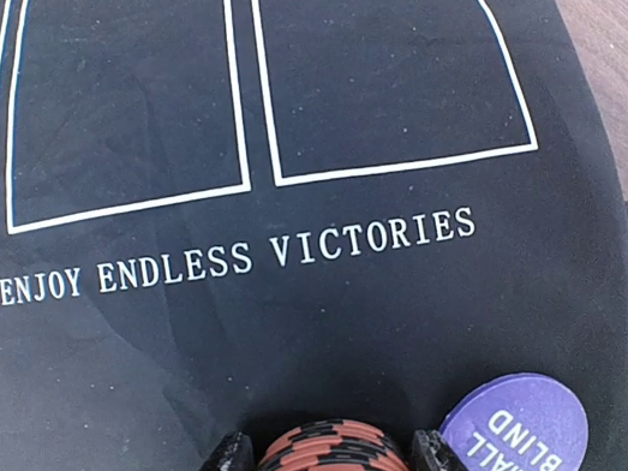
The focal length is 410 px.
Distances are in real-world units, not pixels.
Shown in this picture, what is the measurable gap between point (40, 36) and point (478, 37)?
0.13m

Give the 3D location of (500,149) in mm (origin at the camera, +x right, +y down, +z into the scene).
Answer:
(50, -23, 100)

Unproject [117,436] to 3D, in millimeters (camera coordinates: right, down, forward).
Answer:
(-51, 52, 88)

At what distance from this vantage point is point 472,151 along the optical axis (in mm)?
99

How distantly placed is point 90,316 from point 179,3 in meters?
0.09

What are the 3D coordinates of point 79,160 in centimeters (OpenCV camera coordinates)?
(-6.2, -2.0, 9.4)

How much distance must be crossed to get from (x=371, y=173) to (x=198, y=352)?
0.06 metres

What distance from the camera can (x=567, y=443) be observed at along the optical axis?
8.7 cm

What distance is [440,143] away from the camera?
9.9 centimetres

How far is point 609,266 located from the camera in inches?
3.82

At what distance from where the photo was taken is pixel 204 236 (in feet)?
0.31

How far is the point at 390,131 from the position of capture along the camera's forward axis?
0.325ft

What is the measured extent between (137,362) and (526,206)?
0.11 meters

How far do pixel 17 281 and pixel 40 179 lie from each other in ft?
0.09

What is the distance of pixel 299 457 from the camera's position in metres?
0.07

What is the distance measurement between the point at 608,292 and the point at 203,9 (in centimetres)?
14.2

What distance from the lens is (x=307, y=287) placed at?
0.312 feet

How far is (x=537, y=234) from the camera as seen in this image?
9.8 cm
